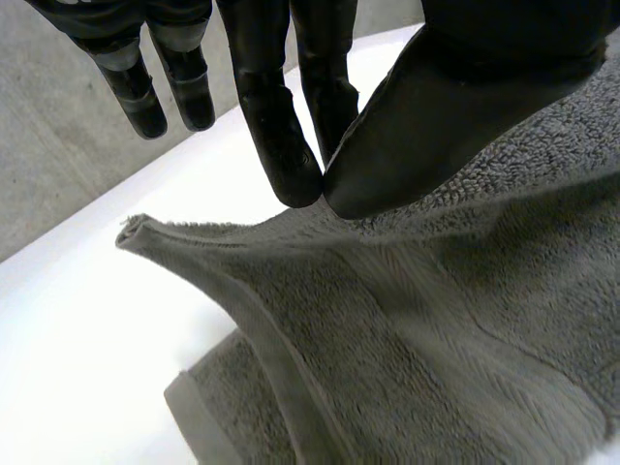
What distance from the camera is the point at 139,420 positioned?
0.702 feet

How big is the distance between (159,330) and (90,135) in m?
0.502

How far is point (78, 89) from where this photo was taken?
2.001ft

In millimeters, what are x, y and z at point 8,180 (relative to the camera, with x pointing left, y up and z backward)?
(457, 83, -569)

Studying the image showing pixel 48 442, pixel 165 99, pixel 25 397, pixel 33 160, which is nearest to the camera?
pixel 48 442

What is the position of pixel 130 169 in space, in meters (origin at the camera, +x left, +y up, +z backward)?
(0.327, 0.121, -0.684)

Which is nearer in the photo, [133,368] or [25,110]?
[133,368]

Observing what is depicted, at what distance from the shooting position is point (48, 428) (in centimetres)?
23.6

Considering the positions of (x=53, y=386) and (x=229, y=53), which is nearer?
(x=53, y=386)

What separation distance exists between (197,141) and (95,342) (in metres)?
0.468

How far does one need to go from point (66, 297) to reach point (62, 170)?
33.3 cm

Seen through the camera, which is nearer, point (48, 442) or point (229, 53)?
point (48, 442)

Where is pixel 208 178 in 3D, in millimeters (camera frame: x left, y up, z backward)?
(133, 74, -494)

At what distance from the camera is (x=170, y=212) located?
45.2 centimetres

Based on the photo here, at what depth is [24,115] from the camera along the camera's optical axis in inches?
22.39

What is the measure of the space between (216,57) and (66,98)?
0.291 m

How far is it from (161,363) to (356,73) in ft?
1.829

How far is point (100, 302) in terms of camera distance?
0.341m

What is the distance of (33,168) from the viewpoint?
23.12 inches

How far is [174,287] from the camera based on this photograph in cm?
31.5

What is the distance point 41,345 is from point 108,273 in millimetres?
87

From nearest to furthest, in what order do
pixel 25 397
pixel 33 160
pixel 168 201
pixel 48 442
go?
pixel 48 442 → pixel 25 397 → pixel 168 201 → pixel 33 160

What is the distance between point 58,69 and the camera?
1.926ft
